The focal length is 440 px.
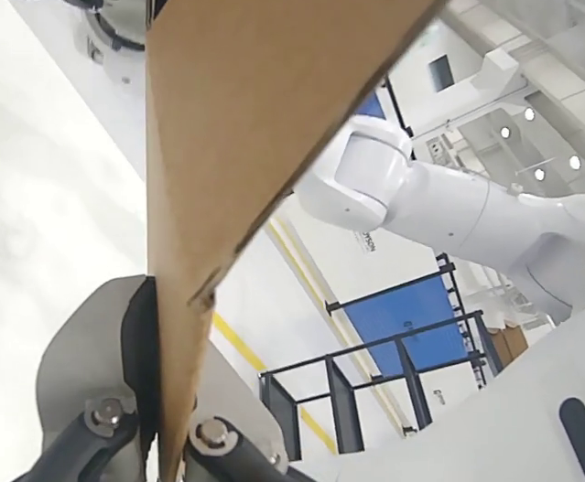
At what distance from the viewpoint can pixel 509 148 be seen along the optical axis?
5.838 meters

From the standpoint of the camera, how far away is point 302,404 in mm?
2686

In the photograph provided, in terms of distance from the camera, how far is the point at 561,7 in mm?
5205

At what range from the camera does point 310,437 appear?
2.645m

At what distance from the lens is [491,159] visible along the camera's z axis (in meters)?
5.896

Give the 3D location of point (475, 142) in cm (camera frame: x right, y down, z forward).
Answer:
(205.0, -110.1, 595.0)

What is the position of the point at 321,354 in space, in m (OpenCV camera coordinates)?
(0.232, 0.861, 3.438)

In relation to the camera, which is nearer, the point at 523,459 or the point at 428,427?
the point at 523,459

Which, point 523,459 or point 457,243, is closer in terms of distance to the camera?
point 523,459

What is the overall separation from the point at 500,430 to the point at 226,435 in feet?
1.423

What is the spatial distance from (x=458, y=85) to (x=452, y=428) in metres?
5.988

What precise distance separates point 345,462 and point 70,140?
554 millimetres

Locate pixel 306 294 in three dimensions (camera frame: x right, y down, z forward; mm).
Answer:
(113, 439, 3719)

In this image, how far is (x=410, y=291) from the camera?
13.231 feet

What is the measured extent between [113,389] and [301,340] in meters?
3.142

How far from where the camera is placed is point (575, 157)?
5.385 meters

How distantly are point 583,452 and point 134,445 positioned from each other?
1.329ft

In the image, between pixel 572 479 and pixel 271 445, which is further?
pixel 572 479

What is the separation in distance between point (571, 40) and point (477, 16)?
120.7cm

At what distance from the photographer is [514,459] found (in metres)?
0.413

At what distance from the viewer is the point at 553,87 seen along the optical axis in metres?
5.329

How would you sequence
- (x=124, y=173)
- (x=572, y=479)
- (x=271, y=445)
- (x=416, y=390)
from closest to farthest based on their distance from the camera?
(x=271, y=445) < (x=572, y=479) < (x=124, y=173) < (x=416, y=390)

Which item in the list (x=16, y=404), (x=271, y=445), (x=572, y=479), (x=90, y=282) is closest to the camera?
(x=271, y=445)
